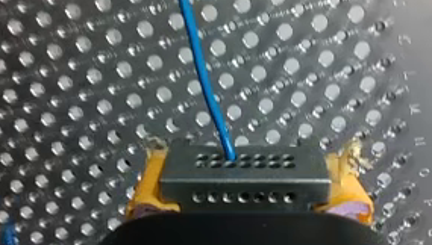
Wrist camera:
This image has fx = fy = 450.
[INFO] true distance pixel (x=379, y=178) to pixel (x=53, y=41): 21.8 cm
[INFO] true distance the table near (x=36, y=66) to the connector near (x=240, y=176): 22.1 cm
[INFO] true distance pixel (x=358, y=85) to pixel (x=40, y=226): 23.7 cm
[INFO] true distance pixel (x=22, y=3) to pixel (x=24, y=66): 3.8 cm
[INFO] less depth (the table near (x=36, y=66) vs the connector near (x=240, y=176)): the connector
